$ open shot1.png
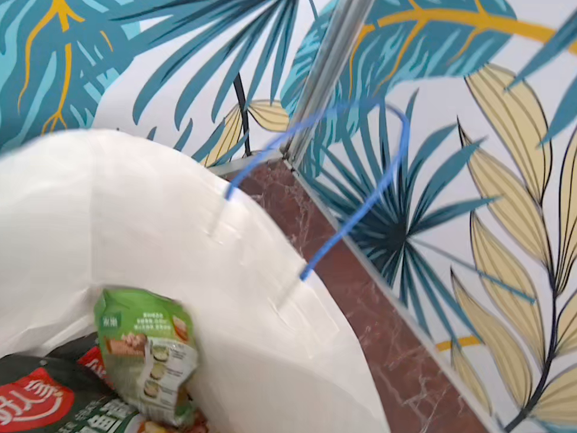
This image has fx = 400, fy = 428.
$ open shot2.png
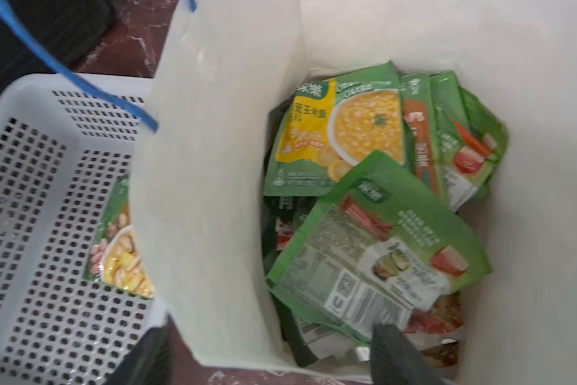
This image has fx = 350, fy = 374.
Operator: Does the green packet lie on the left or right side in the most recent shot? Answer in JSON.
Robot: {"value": "right"}
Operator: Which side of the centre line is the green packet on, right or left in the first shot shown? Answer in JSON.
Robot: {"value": "left"}
